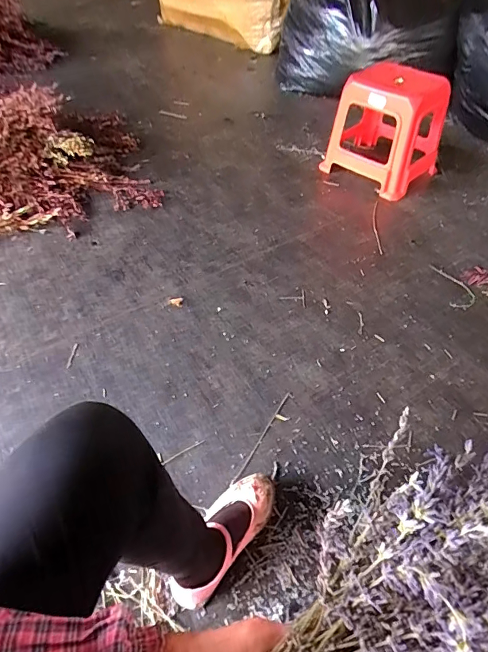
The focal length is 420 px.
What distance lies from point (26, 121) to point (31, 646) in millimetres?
1877

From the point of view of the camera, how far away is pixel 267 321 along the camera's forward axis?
113.7cm

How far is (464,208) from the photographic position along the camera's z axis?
151.8 centimetres

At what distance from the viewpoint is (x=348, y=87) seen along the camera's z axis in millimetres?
1475

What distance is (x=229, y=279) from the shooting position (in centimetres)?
127.0

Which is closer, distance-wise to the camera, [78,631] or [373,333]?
[78,631]

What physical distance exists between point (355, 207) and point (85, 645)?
4.957ft

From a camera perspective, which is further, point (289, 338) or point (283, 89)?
point (283, 89)

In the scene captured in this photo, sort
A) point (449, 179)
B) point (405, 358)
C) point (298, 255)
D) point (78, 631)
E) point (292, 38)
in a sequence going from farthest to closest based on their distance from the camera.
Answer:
point (292, 38) → point (449, 179) → point (298, 255) → point (405, 358) → point (78, 631)

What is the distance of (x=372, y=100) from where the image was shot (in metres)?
1.50

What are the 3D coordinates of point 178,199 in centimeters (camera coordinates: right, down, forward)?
(-26.1, -50.0, 168.7)

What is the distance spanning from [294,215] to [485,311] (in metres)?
0.73

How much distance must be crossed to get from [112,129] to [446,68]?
1753 millimetres

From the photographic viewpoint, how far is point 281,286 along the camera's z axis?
1239mm

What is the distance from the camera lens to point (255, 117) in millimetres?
2266

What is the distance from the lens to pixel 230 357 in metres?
1.05

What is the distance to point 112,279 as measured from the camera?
1307 mm

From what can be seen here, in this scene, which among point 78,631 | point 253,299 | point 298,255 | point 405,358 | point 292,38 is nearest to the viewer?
point 78,631

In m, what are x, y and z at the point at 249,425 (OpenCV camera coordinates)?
(0.012, 0.214, 0.911)

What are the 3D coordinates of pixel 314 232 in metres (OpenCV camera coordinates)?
(0.236, -0.313, 1.423)

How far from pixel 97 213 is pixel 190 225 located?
36.2cm

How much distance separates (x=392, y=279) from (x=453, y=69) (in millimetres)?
1288

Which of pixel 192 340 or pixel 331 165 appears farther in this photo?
pixel 331 165
